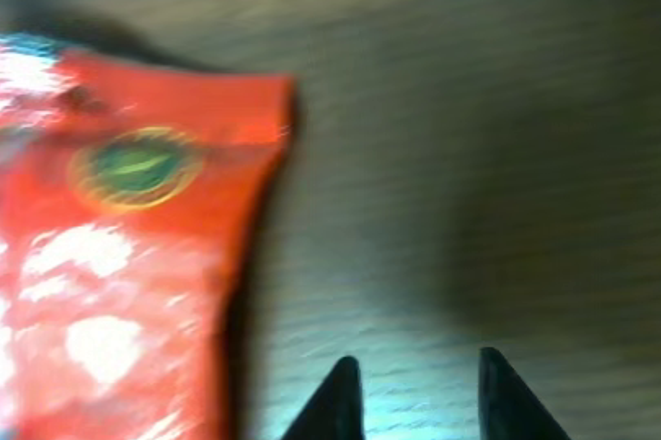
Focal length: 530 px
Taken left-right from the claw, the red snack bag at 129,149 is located 3.1 inches left.
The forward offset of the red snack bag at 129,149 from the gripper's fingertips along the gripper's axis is 2.8 inches.
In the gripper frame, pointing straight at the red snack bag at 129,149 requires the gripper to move up.
